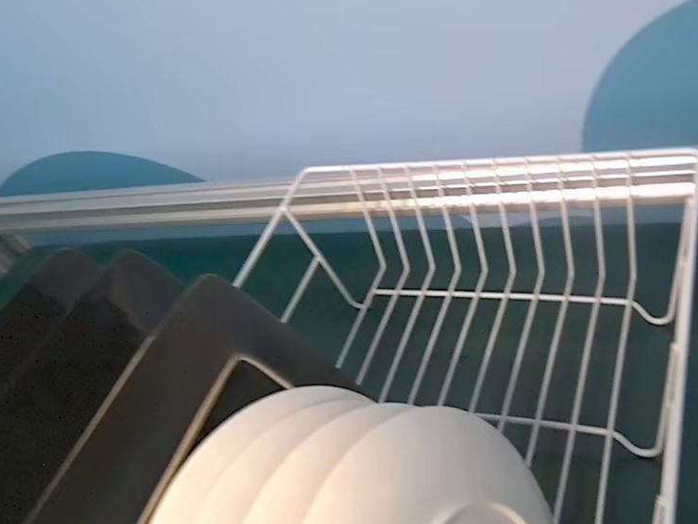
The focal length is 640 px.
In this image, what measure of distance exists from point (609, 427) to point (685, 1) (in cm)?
28.3

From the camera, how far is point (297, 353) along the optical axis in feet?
1.220

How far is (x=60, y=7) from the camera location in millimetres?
656

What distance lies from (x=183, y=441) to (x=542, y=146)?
1.258 feet

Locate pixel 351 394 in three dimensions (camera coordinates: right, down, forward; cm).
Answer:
(0.5, 7.0, 36.4)

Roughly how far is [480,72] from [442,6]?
57 mm

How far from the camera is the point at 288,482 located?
0.923ft

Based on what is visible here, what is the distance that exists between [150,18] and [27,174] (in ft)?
1.091

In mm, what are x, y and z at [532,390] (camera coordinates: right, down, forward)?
(141, 90, 461)

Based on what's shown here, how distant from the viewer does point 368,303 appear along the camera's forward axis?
23.36 inches

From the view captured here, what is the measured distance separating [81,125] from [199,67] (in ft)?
0.632

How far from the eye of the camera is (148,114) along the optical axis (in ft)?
2.331

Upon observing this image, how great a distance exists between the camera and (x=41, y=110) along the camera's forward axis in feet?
2.519

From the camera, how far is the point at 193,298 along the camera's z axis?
1.147 feet

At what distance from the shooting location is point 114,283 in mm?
380

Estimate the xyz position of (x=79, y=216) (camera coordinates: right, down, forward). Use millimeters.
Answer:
(-286, -44, 783)

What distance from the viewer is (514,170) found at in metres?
0.500
